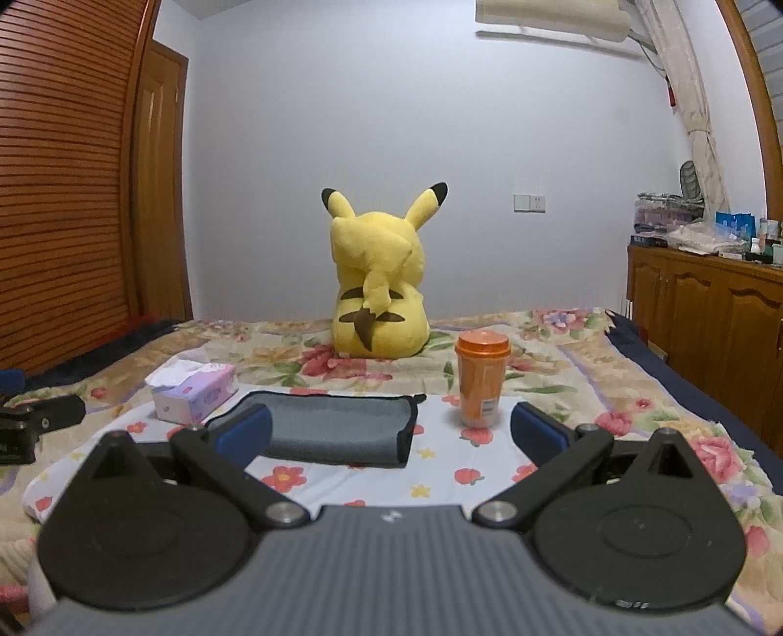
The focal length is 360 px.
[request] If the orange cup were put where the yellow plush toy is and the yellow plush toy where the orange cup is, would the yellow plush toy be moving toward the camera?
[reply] yes
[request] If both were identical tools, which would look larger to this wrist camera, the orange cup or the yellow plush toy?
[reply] the orange cup
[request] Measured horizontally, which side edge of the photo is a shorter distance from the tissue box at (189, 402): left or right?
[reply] left
